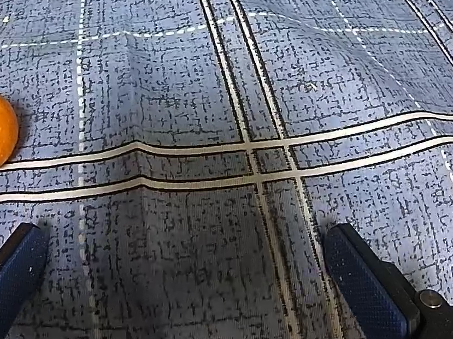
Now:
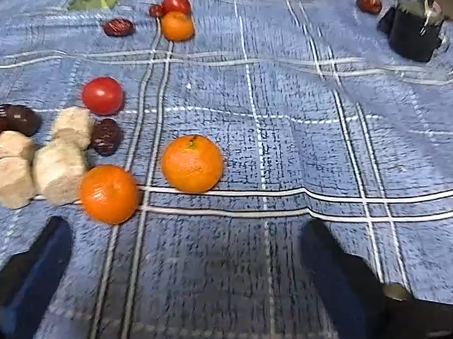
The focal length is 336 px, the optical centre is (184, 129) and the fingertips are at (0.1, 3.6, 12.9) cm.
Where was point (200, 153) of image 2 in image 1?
out of view
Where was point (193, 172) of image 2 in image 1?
out of view
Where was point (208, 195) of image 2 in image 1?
[6, 170]
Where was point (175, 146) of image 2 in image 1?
out of view
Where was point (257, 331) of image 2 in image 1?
out of view
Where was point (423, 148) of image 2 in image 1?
[344, 54]
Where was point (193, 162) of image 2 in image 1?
out of view
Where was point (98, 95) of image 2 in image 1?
out of view
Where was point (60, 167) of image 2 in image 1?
out of view
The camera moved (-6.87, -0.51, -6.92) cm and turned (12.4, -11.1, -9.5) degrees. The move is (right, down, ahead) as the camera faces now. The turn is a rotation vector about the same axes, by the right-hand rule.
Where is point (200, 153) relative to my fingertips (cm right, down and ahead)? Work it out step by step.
Same point in image 1: out of view, so can't triangulate
Depth ≈ 19.2 cm
Right of the camera = (x - centre x) × depth / focal length = (200 - 184) × 19.2 / 336 = 0.9 cm
Down from the camera = (y - centre y) × depth / focal length = (153 - 129) × 19.2 / 336 = 1.4 cm
Offset = (right, down, depth) - fingertips = (0.9, 1.4, 19.2) - (0.1, 3.6, 12.9) = (0.8, -2.2, 6.3) cm
Between the fingers? no
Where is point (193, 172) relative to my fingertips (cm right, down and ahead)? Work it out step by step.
Same point in image 1: out of view, so can't triangulate
Depth ≈ 18.9 cm
Right of the camera = (x - centre x) × depth / focal length = (193 - 184) × 18.9 / 336 = 0.5 cm
Down from the camera = (y - centre y) × depth / focal length = (172 - 129) × 18.9 / 336 = 2.4 cm
Offset = (right, down, depth) - fingertips = (0.5, 2.4, 18.9) - (0.1, 3.6, 12.9) = (0.4, -1.2, 6.0) cm
Between the fingers? no
